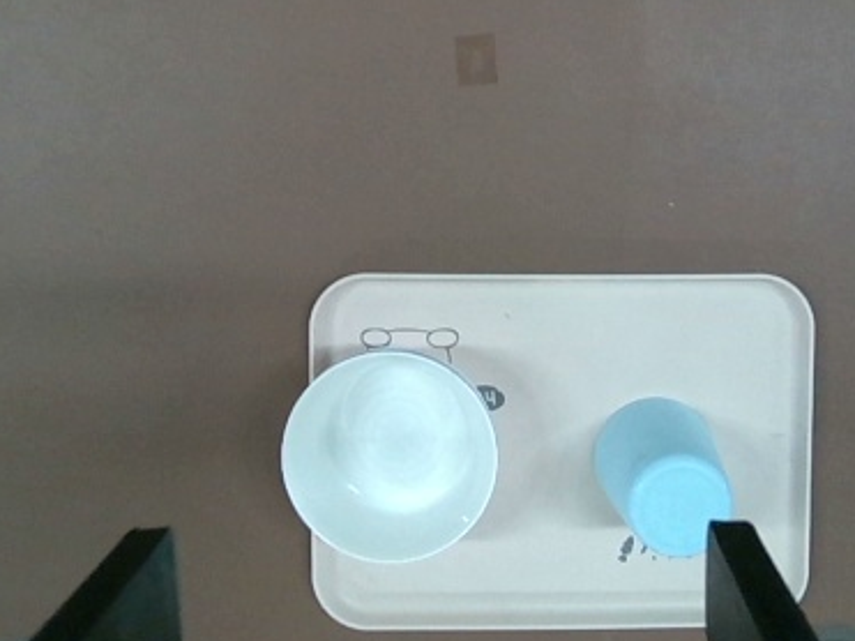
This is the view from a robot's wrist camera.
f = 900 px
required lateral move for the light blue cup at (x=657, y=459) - Right
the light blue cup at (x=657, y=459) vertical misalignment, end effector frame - Down by 9.9 cm
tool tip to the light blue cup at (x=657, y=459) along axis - 29.7 cm
